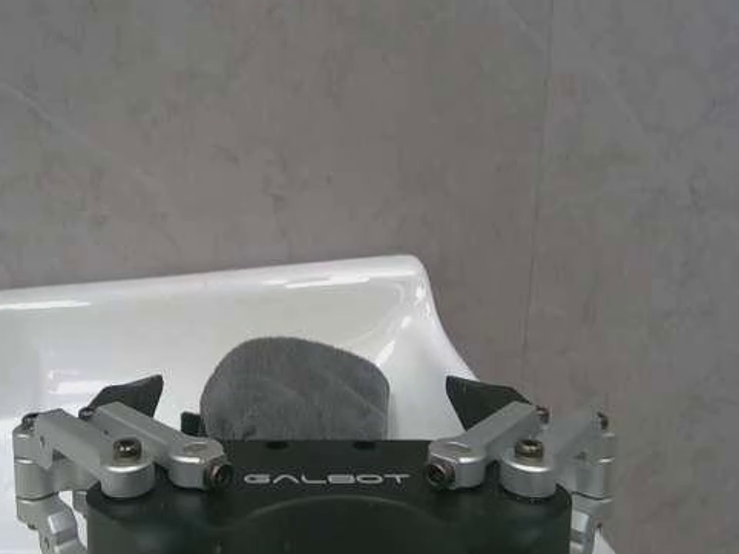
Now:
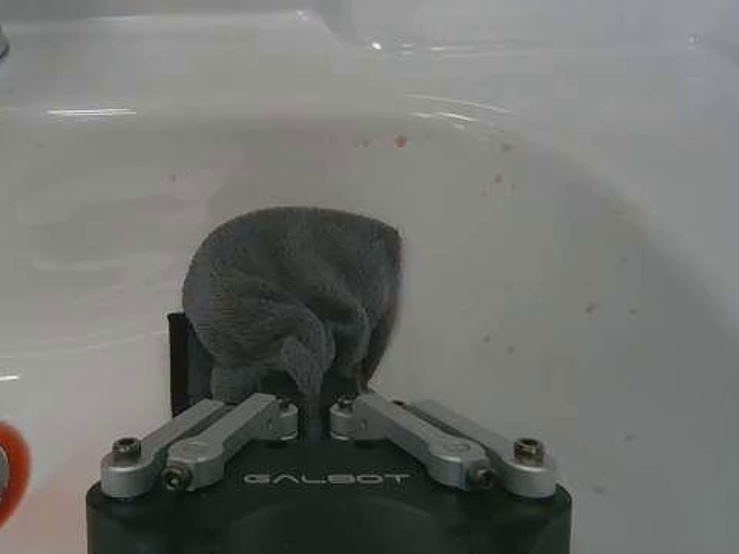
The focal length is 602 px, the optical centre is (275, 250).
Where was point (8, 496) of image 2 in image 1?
out of view
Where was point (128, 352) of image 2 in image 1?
out of view
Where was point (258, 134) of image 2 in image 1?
out of view
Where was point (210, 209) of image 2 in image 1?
out of view
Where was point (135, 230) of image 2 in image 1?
out of view
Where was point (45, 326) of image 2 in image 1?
out of view
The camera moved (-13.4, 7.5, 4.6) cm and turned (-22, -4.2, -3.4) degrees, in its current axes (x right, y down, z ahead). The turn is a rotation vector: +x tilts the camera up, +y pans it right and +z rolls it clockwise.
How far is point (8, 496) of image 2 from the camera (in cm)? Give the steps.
Same point in image 1: out of view, so can't triangulate
Depth ≈ 27.2 cm
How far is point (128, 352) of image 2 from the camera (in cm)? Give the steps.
Same point in image 1: out of view, so can't triangulate
Depth ≈ 29.7 cm
